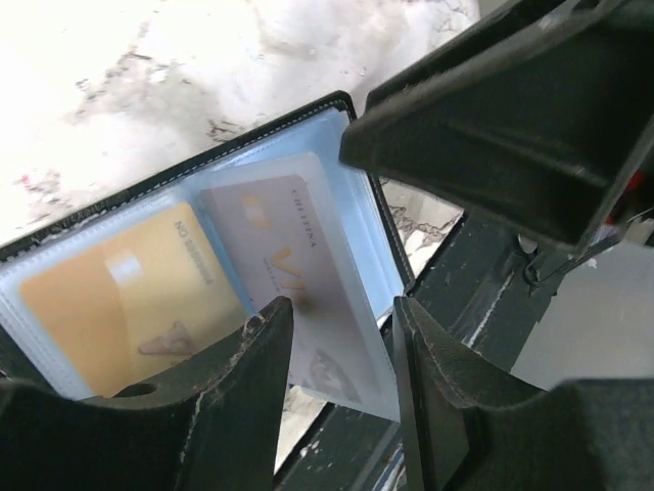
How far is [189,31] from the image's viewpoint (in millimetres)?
158

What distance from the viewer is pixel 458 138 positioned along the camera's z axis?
0.13 meters

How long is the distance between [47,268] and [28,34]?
66mm

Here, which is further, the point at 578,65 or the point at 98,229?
the point at 98,229

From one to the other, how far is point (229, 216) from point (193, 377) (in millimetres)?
81

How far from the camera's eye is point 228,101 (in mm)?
169

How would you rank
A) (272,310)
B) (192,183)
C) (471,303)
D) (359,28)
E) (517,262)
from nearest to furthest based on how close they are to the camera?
(272,310), (192,183), (359,28), (471,303), (517,262)

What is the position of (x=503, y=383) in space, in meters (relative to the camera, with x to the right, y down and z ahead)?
(0.031, 0.024, 0.074)

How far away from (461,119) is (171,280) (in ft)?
0.35

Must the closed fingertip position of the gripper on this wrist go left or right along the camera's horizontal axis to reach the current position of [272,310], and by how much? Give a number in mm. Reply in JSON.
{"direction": "left", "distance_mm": 22}

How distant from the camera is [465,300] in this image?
271 millimetres

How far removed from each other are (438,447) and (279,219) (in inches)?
3.41

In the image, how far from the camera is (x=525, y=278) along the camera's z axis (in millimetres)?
307

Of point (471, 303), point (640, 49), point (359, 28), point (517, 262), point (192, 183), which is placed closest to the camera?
point (640, 49)

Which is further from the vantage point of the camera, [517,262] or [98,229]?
[517,262]

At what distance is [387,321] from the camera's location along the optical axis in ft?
0.76

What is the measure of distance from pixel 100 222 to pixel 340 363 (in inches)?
3.54

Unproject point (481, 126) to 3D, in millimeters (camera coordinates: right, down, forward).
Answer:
(44, -34, 123)

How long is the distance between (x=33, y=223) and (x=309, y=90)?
0.11 metres

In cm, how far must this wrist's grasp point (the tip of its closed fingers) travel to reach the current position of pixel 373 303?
6.6

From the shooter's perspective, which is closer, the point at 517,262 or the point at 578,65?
the point at 578,65

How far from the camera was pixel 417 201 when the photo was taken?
0.24 m

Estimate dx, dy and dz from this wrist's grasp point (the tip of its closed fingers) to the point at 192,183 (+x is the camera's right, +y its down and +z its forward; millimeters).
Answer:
(-53, -42, 13)

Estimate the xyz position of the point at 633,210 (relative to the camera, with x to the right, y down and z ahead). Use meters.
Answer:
(0.085, -0.010, 0.116)

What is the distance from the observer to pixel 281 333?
12.6 centimetres

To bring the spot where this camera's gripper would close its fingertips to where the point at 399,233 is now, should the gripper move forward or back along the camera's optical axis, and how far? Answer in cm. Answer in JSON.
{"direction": "forward", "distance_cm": 7.6}

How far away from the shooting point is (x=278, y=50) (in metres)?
0.18
